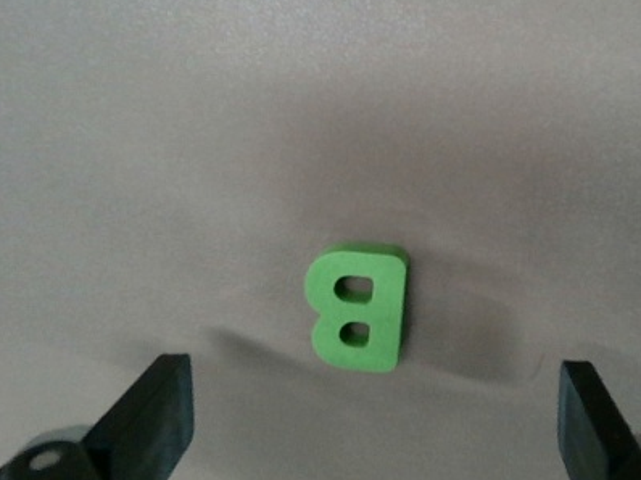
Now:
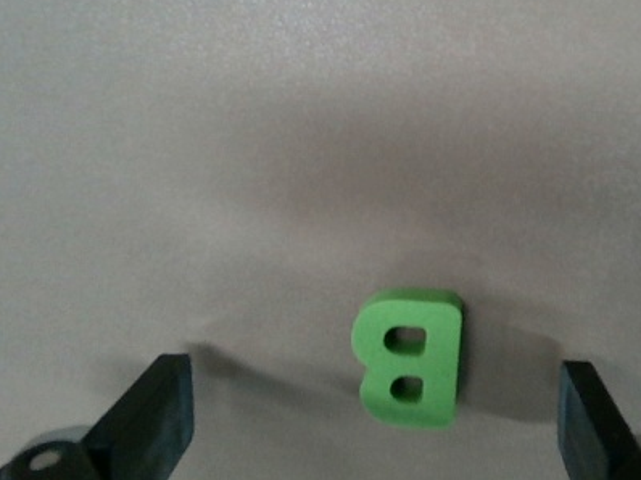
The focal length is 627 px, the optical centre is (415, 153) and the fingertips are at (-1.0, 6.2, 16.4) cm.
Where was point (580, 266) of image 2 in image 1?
[518, 226]
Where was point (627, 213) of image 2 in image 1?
[562, 178]
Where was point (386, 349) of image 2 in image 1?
[336, 296]
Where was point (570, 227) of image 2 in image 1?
[511, 190]
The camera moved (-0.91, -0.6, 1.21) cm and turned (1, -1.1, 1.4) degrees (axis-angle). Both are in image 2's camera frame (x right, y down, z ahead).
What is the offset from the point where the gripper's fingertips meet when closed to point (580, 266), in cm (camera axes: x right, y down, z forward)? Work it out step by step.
Match in image 1: (518, 226)
Lens distortion: small
Corrected for the turn = (518, 226) rotated by (-1, 1.1, -1.4) degrees = (533, 235)
Parallax in x = 533 - 580 = -47 px
Pixels from centre = 533 - 415 = 118 px
Depth = (focal length * move right - pixels from centre * move ahead) / parallax = (627 * (-0.91) - 118 * 1.21) / (-47) = (-570.57 - 142.78) / (-47) = -713.35 / (-47) = 15.2 cm
Right of the camera = (x - centre x) * depth / focal length = (580 - 415) * 15.2 / 627 = 4.0 cm
Down from the camera = (y - centre y) * depth / focal length = (266 - 153) * 15.2 / 627 = 2.7 cm
From the fingertips = (right, down, depth) - fingertips = (4.0, 2.7, 15.2) - (-1.0, 6.2, 16.4) = (5.0, -3.5, -1.2) cm
If I closed now, would that point be between the fingertips? no
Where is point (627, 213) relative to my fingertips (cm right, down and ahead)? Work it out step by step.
Match in image 1: (562, 178)
Lens distortion: small
Corrected for the turn = (562, 178) rotated by (-1, 1.1, -1.4) degrees = (576, 185)
Parallax in x = 576 - 627 = -51 px
Pixels from centre = 576 - 415 = 161 px
Depth = (focal length * move right - pixels from centre * move ahead) / parallax = (627 * (-0.91) - 161 * 1.21) / (-51) = (-570.57 - 194.81) / (-51) = -765.38 / (-51) = 15.0 cm
Right of the camera = (x - centre x) * depth / focal length = (627 - 415) * 15.0 / 627 = 5.1 cm
Down from the camera = (y - centre y) * depth / focal length = (213 - 153) * 15.0 / 627 = 1.4 cm
From the fingertips = (right, down, depth) - fingertips = (5.1, 1.4, 15.0) - (-1.0, 6.2, 16.4) = (6.1, -4.8, -1.4) cm
If I closed now, would that point be between the fingertips? no
